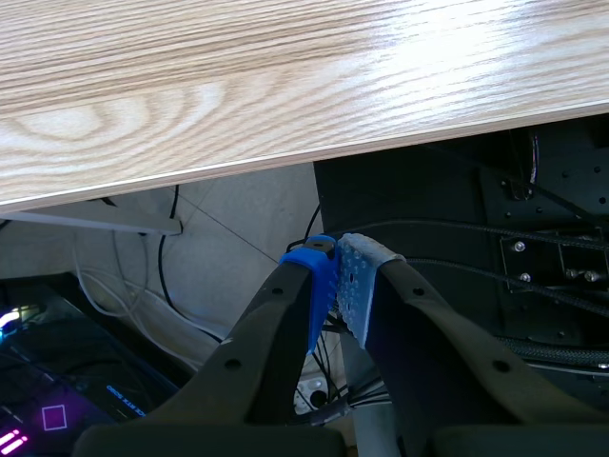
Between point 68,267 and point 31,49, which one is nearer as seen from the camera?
point 31,49

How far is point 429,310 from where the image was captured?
0.259 ft

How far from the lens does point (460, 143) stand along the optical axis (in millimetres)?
370

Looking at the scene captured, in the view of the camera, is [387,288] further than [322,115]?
No

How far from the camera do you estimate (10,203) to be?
15.1 centimetres

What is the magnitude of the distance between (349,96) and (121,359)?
83.4cm

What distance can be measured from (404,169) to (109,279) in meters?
0.795

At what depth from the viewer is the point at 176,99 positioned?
0.489 ft

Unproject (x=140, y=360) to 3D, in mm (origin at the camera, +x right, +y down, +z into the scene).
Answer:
(-357, 265, 795)

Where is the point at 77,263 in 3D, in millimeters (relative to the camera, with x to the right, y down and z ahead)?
(-555, 65, 897)

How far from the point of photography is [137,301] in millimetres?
893

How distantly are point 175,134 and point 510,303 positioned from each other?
34.7 cm

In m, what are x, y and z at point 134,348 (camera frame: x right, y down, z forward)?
(-0.378, 0.246, 0.813)

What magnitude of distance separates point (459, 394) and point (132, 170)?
139mm

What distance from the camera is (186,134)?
0.149 m

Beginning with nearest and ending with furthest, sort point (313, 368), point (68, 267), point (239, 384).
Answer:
point (239, 384) → point (313, 368) → point (68, 267)

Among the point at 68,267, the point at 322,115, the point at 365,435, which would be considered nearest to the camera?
the point at 322,115

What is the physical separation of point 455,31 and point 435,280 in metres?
0.269

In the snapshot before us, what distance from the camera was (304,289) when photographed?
3.80 inches

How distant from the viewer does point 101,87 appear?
150 mm

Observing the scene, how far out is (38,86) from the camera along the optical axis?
0.152 m

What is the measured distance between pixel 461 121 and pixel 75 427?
2.683ft

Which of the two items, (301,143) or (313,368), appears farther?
(313,368)
